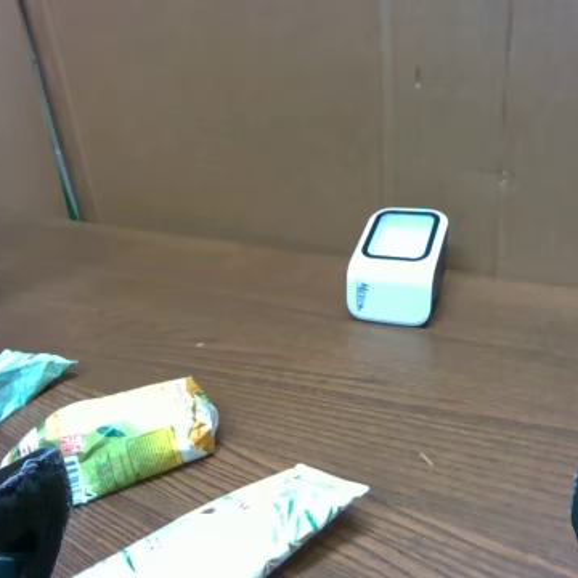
**Question:** If the packet at pixel 135,432 and the white barcode scanner were swept leftward together in the camera's view, which of the packet at pixel 135,432 or the white barcode scanner would be at the back, liable to be bumped from behind? Format: JSON
**Answer:** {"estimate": "the white barcode scanner"}

**Question:** Suppose a laser rangefinder on the camera measures both. Which reflection returns sooner, the white barcode scanner or the packet at pixel 135,432? Format: JSON
**Answer:** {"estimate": "the packet"}

**Question:** Which way would a fan aimed from the white barcode scanner at the packet at pixel 135,432 push the air, left or right as seen by the camera? Format: JSON
**Answer:** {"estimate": "left"}

**Question:** Does `assert z(the packet at pixel 135,432) <= z(the white barcode scanner)` pass, with z the distance along the camera's optical axis? Format: JSON
**Answer:** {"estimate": "yes"}

